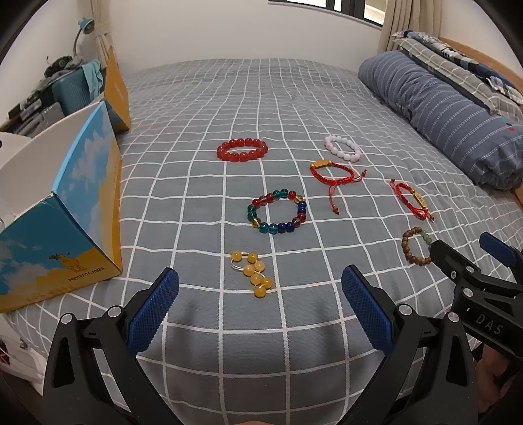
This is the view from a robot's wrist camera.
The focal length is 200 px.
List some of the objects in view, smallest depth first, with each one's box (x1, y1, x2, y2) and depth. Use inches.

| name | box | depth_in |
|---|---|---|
| brown bead bracelet | [401, 227, 432, 266] | 7.3 |
| red braided bracelet | [389, 179, 435, 221] | 9.3 |
| red braided bracelet | [310, 160, 366, 214] | 10.1 |
| red bead bracelet | [217, 138, 268, 162] | 11.9 |
| white bead bracelet | [324, 135, 362, 162] | 13.6 |

